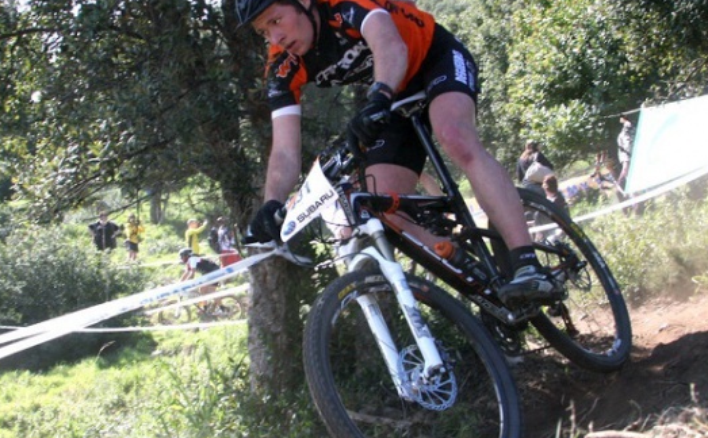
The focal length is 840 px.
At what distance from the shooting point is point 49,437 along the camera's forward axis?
26.5 feet

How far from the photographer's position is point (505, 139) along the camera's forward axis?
96.0 feet

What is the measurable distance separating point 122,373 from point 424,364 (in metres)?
8.73

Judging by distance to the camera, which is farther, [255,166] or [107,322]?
[107,322]

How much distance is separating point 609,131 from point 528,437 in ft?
42.9

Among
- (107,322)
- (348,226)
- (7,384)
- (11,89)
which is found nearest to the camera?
(348,226)

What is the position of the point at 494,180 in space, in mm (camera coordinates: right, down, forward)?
(601, -165, 3570)

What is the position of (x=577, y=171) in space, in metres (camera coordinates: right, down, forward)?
(8.49, -1.83, 31.75)

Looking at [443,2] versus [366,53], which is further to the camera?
[443,2]

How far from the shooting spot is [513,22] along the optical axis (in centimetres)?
2591

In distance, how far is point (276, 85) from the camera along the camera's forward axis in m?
3.74

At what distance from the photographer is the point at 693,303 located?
17.7 ft

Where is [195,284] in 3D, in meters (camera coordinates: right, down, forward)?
(-0.73, 0.30, 3.85)

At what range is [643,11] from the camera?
11.9 meters

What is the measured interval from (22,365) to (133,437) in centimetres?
900

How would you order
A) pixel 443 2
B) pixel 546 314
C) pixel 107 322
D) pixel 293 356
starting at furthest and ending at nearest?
1. pixel 443 2
2. pixel 107 322
3. pixel 293 356
4. pixel 546 314

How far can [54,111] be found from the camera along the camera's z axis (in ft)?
17.9

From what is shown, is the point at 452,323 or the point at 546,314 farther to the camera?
the point at 546,314

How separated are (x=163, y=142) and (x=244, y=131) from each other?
61cm

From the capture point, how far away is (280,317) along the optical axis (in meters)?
5.02

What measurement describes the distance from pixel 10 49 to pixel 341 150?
3369mm

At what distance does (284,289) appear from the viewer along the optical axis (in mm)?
5076

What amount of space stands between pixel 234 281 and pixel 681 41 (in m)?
9.94
